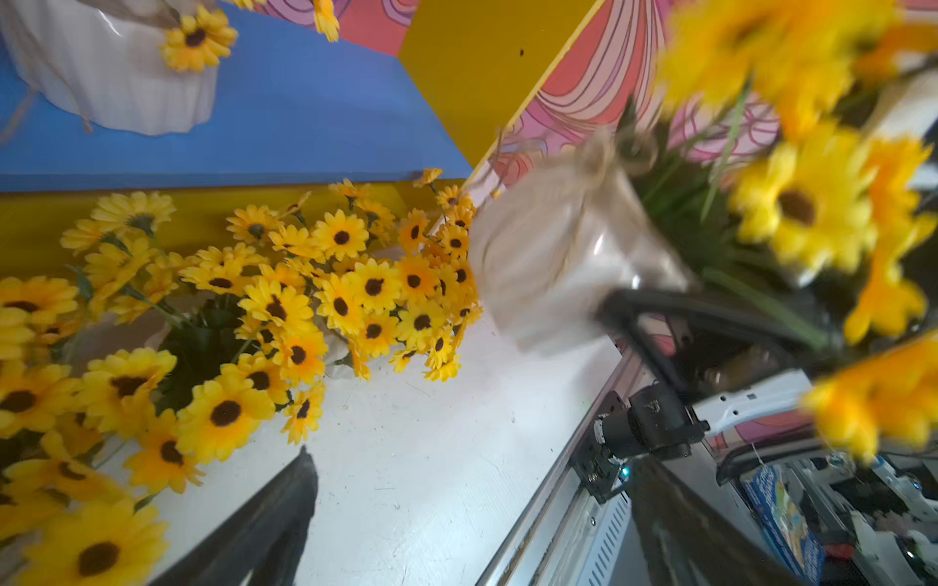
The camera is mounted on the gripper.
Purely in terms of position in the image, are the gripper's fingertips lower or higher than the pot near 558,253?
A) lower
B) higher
A) lower

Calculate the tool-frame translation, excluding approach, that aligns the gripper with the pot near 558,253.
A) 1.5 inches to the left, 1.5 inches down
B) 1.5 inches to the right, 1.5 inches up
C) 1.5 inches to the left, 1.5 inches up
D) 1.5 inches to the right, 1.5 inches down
B) 1.5 inches to the right, 1.5 inches up

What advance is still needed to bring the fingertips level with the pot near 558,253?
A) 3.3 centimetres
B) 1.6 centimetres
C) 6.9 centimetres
C) 6.9 centimetres

